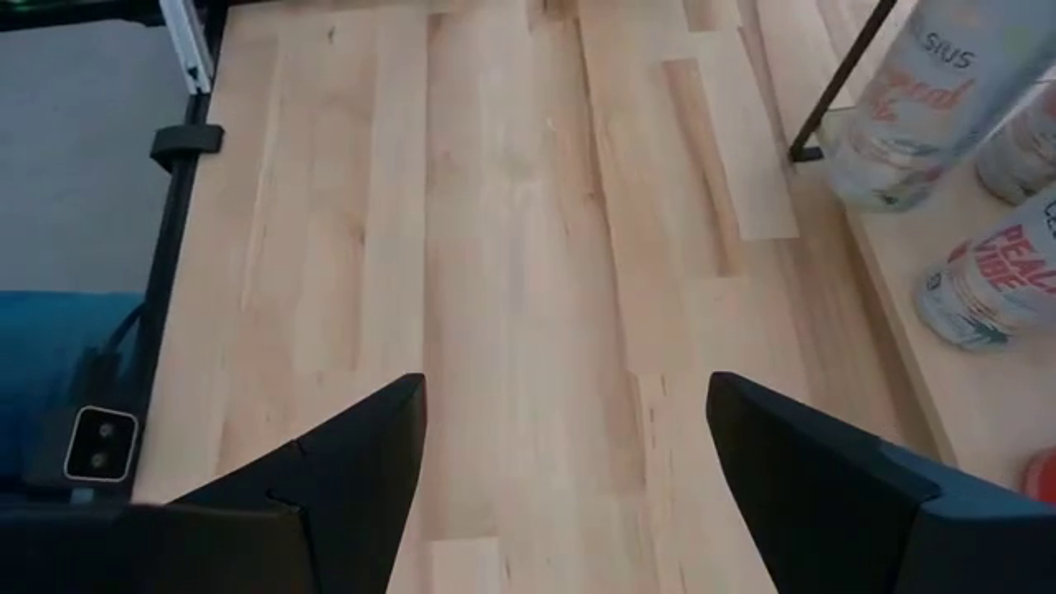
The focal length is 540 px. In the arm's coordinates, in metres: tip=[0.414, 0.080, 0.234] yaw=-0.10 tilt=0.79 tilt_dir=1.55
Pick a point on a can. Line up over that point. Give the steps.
Can: pixel (974, 48)
Going straight down, the gripper lands at: (578, 493)
Error right in the picture ≈ 0.173 m
Error up in the picture ≈ 0.161 m
Picture right, in the arm's axes = (cos(yaw), sin(yaw)) = (cos(-0.10), sin(-0.10)) = (0.995, -0.100)
Picture up, in the arm's axes = (-sin(yaw), cos(yaw)) = (0.100, 0.995)
Move = error right · picture right + error up · picture up = 0.173 · (0.995, -0.100) + 0.161 · (0.100, 0.995) = (0.188, 0.143) m
New position = tip + move = (0.414, 0.080) + (0.188, 0.143) = (0.602, 0.223) m
Length of the move = √(0.188² + 0.143²) = 0.236 m
Lined up before the move (within 0.02 m)? 0.236 ≥ 0.02, so no
